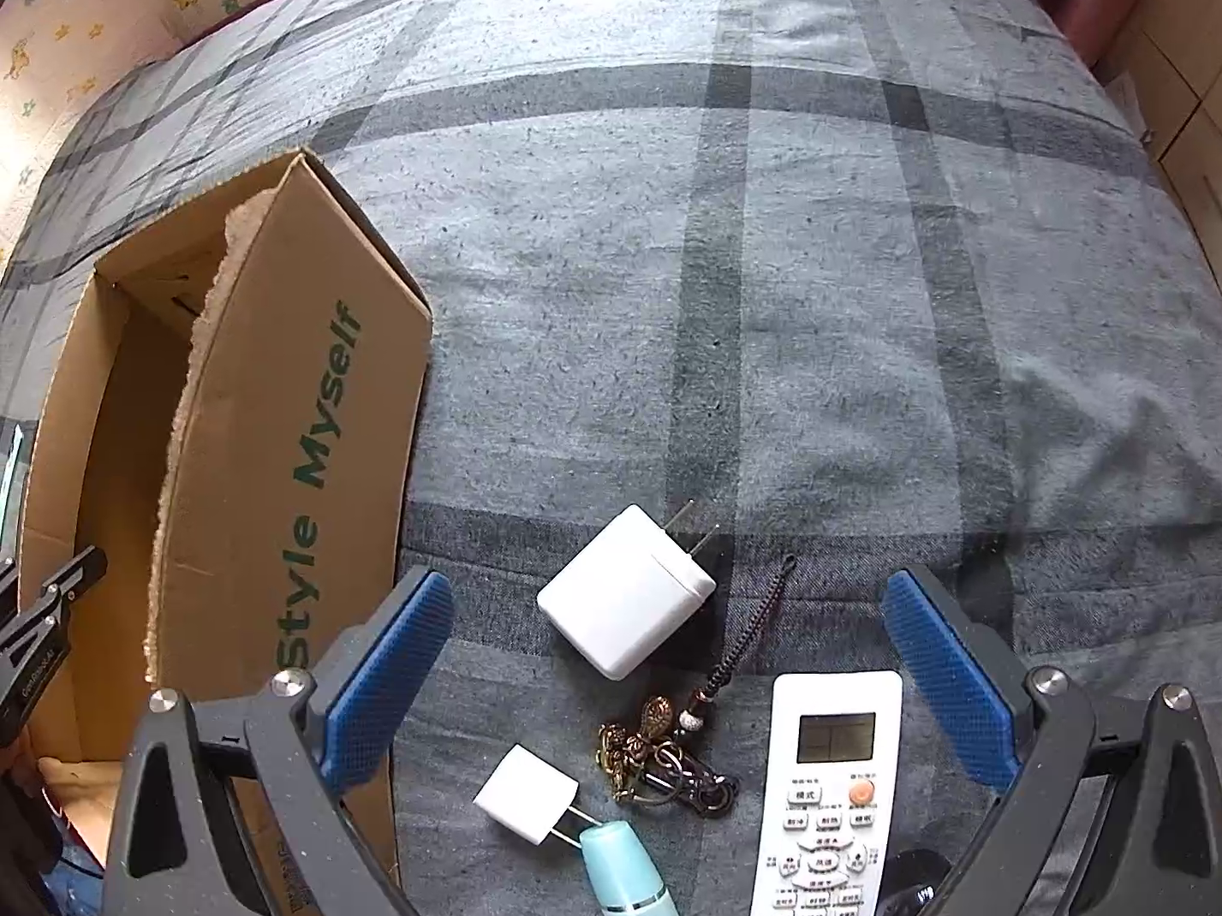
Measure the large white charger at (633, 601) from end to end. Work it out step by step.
Real span ≈ 4.2 cm
Edge pixels: (582, 549), (668, 638)
Span in pixels = √((668 − 582)² + (638 − 549)²) = 124 px
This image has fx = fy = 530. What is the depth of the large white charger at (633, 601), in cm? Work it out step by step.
Distance from the camera = focal length × real span / span in pixels = 530 × 4.2 / 124 = 18.0 cm
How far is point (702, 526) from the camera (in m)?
0.193
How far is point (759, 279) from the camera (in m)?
0.230
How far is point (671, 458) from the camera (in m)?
0.203
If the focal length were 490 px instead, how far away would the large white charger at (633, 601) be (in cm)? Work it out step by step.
Distance from the camera = focal length × real span / span in pixels = 490 × 4.2 / 124 = 16.6 cm
